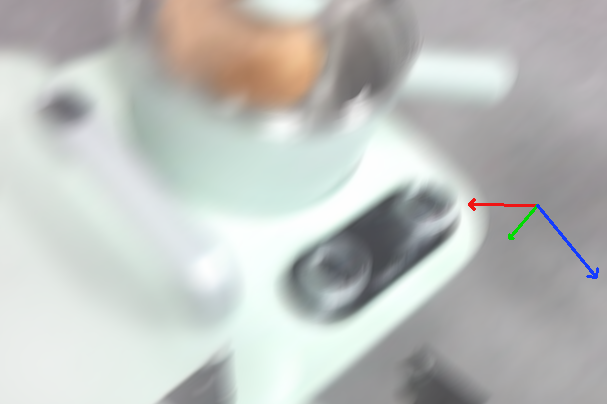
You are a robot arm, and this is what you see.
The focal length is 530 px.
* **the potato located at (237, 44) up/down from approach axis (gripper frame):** 0.072 m up
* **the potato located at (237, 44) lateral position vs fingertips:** 0.043 m to the left
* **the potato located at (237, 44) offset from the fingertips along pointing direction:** 0.190 m
